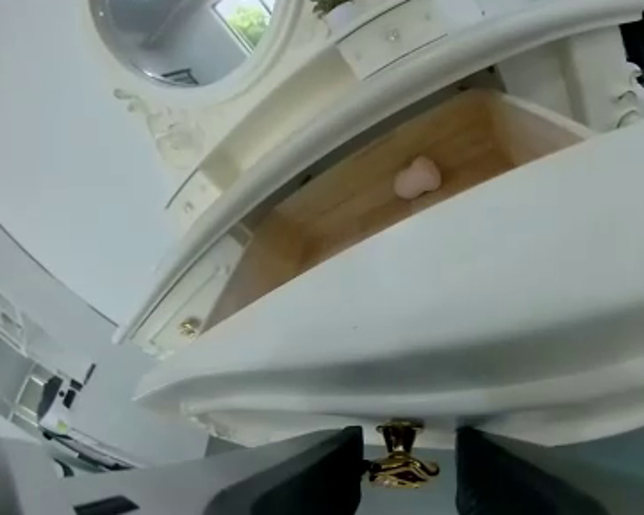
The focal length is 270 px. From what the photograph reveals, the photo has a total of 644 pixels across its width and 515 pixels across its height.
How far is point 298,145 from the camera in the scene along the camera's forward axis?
0.239m

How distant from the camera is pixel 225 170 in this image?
2.183 ft

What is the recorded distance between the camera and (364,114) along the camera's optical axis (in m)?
0.204

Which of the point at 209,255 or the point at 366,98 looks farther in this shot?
the point at 209,255

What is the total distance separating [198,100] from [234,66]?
0.378 ft

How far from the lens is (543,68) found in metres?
0.168

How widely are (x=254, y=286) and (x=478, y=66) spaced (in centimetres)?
29.1

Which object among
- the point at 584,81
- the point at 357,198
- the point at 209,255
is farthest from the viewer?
the point at 209,255

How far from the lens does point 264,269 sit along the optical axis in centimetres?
33.1

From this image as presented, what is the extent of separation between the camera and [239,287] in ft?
0.952

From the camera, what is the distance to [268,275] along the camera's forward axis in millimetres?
331

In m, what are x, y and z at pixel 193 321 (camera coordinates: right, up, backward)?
(-0.222, -0.102, -0.460)

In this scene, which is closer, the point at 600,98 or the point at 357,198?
the point at 600,98

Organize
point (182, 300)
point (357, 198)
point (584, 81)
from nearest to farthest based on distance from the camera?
point (584, 81) < point (357, 198) < point (182, 300)

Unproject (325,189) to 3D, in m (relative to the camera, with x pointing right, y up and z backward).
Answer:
(0.002, 0.079, -0.321)

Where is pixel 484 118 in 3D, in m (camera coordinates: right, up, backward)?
(0.150, 0.146, -0.224)

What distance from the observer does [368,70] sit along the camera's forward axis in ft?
1.383

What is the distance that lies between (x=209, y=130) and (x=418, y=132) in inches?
22.99

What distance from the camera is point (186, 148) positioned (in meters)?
0.693

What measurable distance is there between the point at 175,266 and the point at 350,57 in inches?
16.46

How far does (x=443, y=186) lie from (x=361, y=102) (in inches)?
5.21

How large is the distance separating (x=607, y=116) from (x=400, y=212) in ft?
0.791
